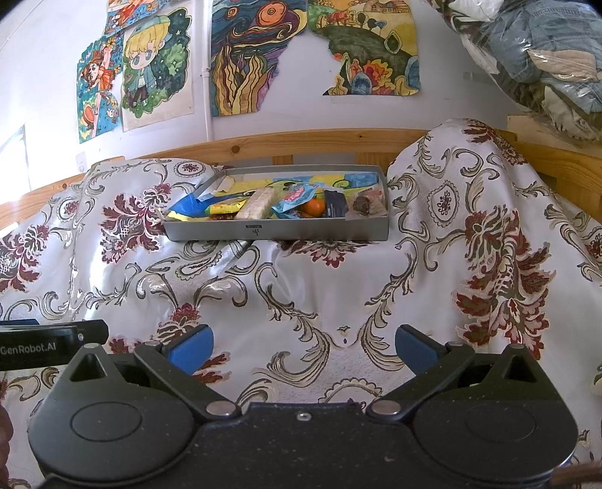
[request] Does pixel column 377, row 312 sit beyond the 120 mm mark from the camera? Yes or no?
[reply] yes
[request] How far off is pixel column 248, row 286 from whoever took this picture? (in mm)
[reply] 328 mm
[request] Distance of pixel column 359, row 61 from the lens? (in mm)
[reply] 542 mm
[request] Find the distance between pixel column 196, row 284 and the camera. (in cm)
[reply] 32 cm
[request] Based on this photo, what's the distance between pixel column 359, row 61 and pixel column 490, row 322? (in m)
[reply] 0.64 m
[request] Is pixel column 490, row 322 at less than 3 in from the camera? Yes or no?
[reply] no
